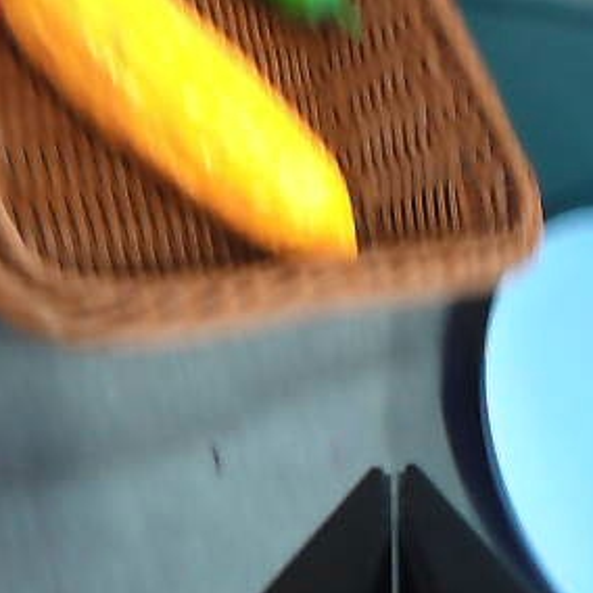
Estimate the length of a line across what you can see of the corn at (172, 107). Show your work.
Real span ≈ 4.7 cm
Opposite edges: (131, 150), (234, 46)
Span in pixels = √((234 − 131)² + (150 − 46)²) = 146 px
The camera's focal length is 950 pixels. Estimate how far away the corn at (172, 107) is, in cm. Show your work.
Depth = focal length × real span ÷ span in pixels = 950 × 4.7 ÷ 146 = 30.6 cm
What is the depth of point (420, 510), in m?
0.106
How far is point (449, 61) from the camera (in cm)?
35.4
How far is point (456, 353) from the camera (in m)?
0.372
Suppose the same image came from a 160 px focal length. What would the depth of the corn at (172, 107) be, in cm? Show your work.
Depth = focal length × real span ÷ span in pixels = 160 × 4.7 ÷ 146 = 5.2 cm
